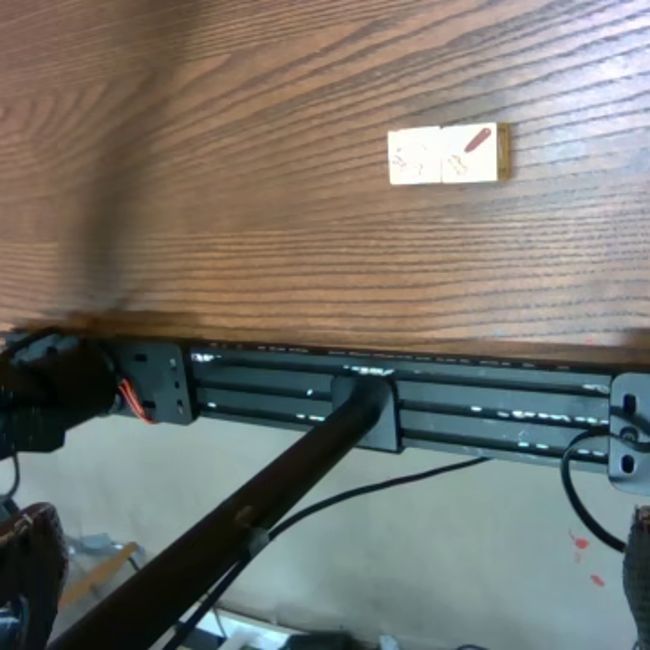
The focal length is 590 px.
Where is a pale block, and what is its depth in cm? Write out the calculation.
Pixel: (477, 143)
Edge pixels: (474, 125), (476, 181)
Size in pixels = sqrt((476 - 474)^2 + (181 - 125)^2) = 56 px
True size ≈ 2.9 cm
Distance from the camera = focal length * true size / size in pixels = 590 * 2.9 / 56 = 30.6 cm
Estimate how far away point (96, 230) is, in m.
0.501
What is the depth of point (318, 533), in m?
1.636
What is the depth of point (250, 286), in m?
0.438
